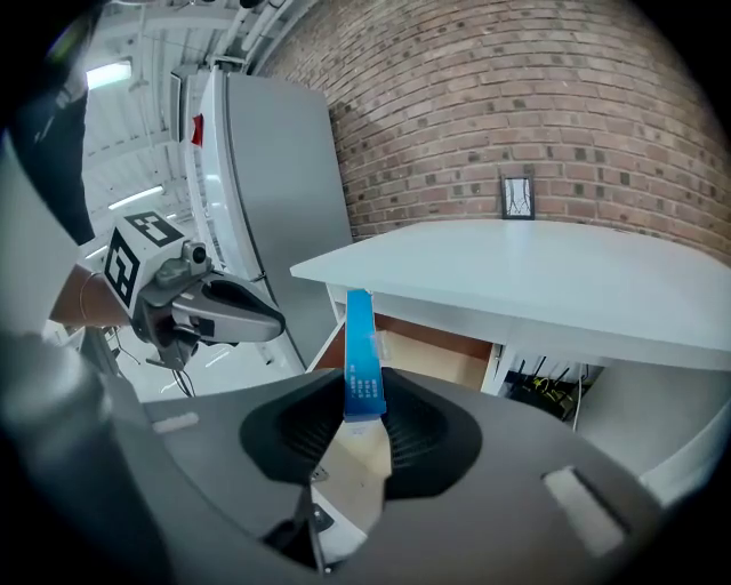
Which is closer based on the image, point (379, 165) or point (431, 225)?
point (431, 225)

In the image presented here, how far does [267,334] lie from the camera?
152 mm

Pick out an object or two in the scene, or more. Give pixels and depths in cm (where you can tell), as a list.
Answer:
- drawer [440, 353]: 33.2 cm
- brick wall [514, 104]
- box [362, 349]: 10.6 cm

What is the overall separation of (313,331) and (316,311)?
100 mm

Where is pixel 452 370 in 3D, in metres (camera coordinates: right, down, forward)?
(0.170, 0.161, 0.297)

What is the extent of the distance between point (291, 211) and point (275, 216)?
0.072 m

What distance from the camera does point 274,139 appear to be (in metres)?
0.502

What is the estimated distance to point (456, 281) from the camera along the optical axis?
0.463 feet

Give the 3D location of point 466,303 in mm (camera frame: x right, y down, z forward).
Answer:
(76, 12, 120)

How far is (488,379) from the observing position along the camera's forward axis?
0.184 metres

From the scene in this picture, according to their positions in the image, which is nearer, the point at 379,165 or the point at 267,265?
the point at 267,265

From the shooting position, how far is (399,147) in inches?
24.13

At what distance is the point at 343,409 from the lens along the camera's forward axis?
0.095 m

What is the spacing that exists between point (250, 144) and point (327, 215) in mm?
431

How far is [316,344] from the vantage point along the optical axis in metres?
0.807

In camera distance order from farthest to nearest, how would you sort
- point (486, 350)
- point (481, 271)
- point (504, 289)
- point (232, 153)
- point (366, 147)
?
1. point (366, 147)
2. point (232, 153)
3. point (486, 350)
4. point (481, 271)
5. point (504, 289)

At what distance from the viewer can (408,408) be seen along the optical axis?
7.3 centimetres

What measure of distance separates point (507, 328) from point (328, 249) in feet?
2.477
